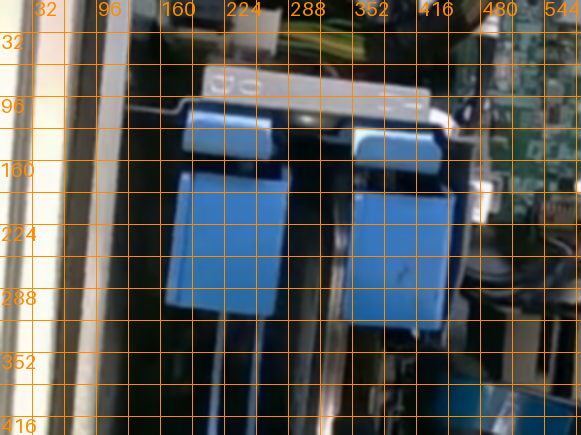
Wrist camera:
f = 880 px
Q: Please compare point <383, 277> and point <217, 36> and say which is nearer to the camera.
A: Should be point <383, 277>.
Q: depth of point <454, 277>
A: Approximately 177mm.
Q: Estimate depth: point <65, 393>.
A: Roughly 158mm.
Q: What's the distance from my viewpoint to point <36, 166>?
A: 328mm from the camera.
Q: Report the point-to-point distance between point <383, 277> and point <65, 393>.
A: Roughly 63mm in a straight line.
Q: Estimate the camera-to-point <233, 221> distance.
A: Approximately 171mm.
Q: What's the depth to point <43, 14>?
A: 324mm or so.
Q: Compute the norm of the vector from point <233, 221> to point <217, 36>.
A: About 52mm, straight-line.
